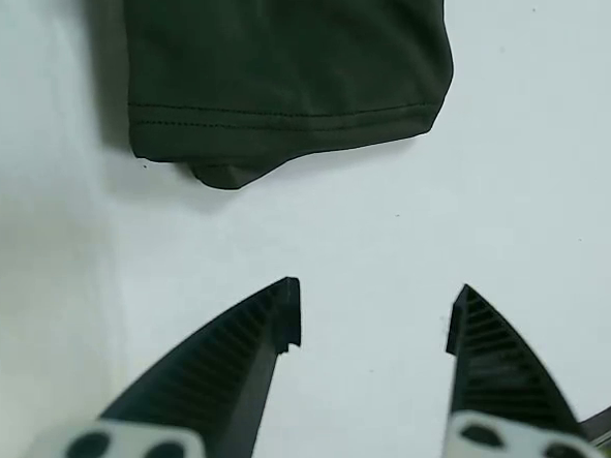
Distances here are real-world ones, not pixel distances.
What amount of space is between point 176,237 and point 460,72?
0.195 meters

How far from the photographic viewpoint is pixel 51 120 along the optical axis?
190 millimetres

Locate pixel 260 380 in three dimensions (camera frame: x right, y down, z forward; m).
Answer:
(-0.010, 0.034, 0.106)

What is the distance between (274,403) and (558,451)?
0.172m

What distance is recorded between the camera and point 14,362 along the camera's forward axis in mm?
183

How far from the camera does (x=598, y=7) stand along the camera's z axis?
1.112ft

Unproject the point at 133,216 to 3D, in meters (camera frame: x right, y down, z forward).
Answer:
(-0.073, -0.005, 0.202)

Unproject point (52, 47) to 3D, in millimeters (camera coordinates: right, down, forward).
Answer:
(-101, -73, 191)

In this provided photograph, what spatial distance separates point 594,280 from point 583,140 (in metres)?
0.102

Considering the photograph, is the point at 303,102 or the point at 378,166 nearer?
the point at 303,102

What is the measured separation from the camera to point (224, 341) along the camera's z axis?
105 mm

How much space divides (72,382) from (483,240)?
0.231 m

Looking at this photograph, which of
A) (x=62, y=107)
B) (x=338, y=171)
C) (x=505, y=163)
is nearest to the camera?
(x=62, y=107)

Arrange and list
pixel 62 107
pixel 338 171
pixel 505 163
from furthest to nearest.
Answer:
pixel 505 163, pixel 338 171, pixel 62 107

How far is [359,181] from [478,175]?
0.086 meters

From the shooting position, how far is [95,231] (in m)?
0.196

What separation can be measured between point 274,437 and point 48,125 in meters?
0.170

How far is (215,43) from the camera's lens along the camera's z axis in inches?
7.43

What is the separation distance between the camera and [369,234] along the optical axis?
9.90 inches

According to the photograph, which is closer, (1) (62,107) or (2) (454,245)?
(1) (62,107)

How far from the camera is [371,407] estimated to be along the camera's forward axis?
0.249m

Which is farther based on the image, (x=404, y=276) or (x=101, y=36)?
(x=404, y=276)

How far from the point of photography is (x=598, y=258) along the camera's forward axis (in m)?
0.333
